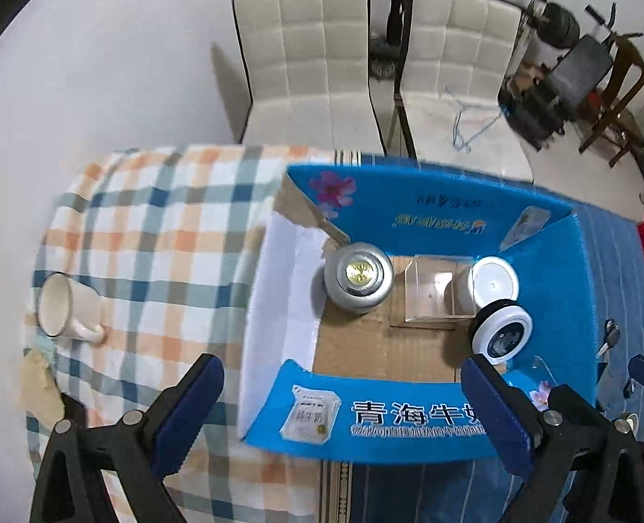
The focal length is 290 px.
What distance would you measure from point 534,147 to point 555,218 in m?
1.55

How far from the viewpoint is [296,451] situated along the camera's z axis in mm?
181

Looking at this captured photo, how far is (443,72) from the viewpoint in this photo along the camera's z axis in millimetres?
767

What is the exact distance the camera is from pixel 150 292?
0.34 m

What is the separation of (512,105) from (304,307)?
1.80 m

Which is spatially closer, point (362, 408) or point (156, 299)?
point (362, 408)

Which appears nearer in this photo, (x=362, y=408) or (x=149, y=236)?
(x=362, y=408)

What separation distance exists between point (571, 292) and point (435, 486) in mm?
272

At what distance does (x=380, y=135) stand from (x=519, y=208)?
62.0cm

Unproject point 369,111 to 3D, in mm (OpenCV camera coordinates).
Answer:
(144, -476, 823)

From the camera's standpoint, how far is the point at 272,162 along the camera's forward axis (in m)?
0.40

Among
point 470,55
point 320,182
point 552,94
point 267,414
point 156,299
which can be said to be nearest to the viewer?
point 267,414

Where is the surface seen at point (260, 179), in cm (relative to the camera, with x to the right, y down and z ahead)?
(-8.7, -11.3, 38.6)

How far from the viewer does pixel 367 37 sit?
0.68m

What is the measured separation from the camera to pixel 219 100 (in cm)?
92.3

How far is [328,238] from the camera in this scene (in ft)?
1.06

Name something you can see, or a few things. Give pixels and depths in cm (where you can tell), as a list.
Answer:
- open blue box (438, 214): 28.3 cm
- steel can (358, 277): 27.7 cm
- clear cube (438, 291)
- mug (67, 309)
- plaid cloth (150, 243): 36.2 cm

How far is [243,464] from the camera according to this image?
0.27m
